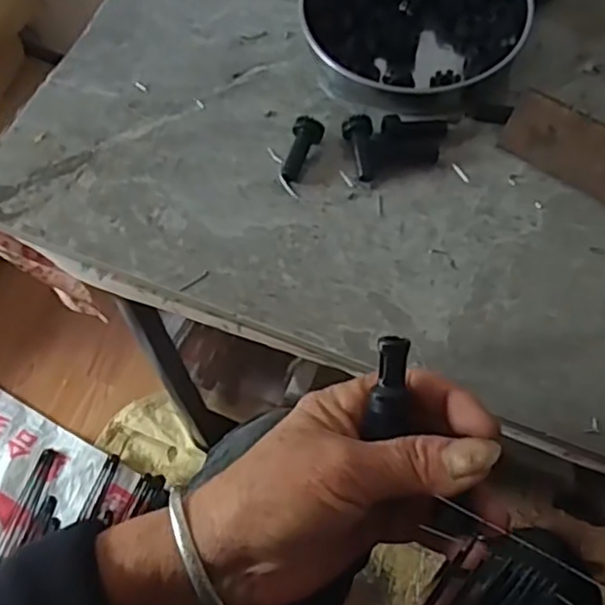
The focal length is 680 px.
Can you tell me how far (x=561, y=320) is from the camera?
0.363 m

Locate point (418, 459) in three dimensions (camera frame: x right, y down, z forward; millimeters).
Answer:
(45, 61, 263)

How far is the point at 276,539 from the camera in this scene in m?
0.249

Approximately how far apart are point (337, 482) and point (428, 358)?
0.404 feet

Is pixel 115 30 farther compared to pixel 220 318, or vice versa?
pixel 115 30

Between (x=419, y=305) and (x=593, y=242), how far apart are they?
0.353ft

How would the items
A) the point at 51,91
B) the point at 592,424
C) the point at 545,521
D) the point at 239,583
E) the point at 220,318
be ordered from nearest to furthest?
the point at 239,583
the point at 592,424
the point at 220,318
the point at 51,91
the point at 545,521

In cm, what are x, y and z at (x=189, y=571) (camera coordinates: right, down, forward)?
(-4.2, 10.0, 25.0)

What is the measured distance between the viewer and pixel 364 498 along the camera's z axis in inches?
10.00

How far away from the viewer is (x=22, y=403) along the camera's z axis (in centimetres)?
116.0

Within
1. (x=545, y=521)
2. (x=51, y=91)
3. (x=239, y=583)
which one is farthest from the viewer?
(x=545, y=521)

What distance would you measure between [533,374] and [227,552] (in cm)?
18.7

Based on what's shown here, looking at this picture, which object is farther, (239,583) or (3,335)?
(3,335)

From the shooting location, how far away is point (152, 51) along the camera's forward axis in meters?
0.455

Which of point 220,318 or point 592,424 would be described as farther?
point 220,318

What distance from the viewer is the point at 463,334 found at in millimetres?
362

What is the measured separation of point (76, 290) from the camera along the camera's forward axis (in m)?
0.536

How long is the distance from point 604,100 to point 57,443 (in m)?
0.968

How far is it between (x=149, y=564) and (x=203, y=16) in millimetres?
363

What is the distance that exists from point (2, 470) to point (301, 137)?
0.931 meters

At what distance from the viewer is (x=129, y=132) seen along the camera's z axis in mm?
424

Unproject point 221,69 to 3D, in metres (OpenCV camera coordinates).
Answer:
(-0.052, -0.150, 0.446)

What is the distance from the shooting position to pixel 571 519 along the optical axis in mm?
1044
